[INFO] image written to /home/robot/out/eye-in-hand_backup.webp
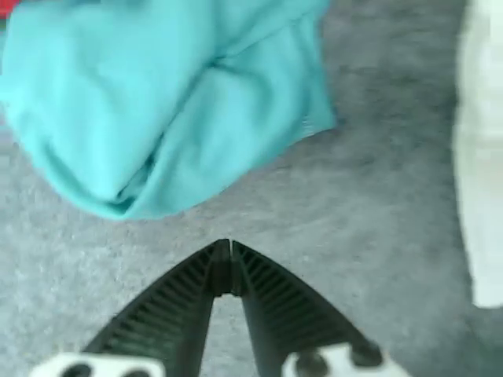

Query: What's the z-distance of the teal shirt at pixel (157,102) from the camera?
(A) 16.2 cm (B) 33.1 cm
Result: A
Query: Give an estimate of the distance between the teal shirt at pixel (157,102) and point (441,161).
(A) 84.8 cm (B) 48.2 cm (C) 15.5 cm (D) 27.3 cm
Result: C
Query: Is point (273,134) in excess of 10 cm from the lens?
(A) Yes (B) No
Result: A
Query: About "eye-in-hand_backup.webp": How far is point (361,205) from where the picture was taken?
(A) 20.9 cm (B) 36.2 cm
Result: A
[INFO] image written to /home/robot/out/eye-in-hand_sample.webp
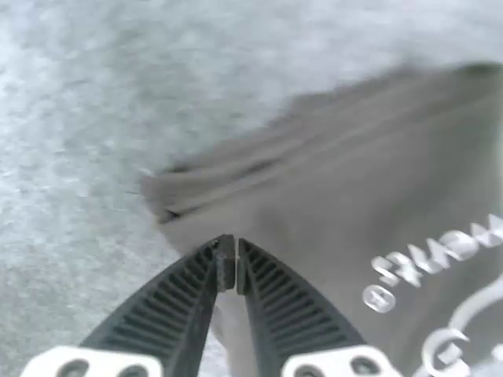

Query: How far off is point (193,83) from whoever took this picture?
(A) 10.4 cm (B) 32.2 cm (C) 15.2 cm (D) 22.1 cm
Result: C
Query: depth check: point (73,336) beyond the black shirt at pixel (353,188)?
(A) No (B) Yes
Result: B
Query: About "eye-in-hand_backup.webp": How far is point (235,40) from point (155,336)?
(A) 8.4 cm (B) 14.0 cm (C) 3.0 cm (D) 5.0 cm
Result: B
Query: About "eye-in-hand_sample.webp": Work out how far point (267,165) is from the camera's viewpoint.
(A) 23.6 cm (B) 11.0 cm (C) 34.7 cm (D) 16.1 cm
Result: D
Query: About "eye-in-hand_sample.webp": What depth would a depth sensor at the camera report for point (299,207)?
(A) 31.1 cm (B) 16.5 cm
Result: B
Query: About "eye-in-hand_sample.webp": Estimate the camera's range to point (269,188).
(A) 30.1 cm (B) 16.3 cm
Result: B
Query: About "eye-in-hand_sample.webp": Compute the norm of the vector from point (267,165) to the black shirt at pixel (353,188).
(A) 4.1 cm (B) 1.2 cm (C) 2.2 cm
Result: A
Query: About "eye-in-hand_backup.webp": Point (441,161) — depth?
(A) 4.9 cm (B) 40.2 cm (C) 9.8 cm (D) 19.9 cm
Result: D
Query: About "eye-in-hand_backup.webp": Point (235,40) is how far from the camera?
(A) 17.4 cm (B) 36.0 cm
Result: A
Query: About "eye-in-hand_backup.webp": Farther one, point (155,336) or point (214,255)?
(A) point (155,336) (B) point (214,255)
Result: B
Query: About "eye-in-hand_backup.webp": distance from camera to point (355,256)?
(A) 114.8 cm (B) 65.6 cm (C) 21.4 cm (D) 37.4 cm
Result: C
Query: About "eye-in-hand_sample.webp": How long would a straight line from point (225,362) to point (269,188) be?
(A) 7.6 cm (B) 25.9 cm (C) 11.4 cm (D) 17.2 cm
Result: C
